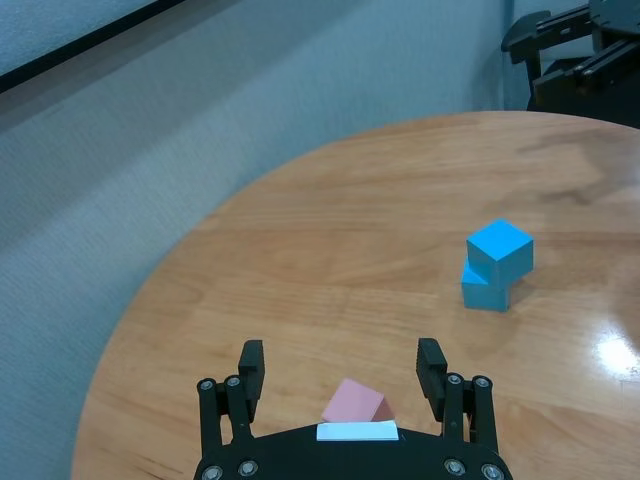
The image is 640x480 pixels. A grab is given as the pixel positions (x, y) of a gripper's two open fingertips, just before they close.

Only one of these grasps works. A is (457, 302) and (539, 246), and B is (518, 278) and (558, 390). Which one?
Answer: A

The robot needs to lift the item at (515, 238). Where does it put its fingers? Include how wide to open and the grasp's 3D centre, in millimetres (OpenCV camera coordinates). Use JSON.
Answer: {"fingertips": [[447, 274], [551, 267]], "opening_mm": 68, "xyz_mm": [129, 19, 279]}

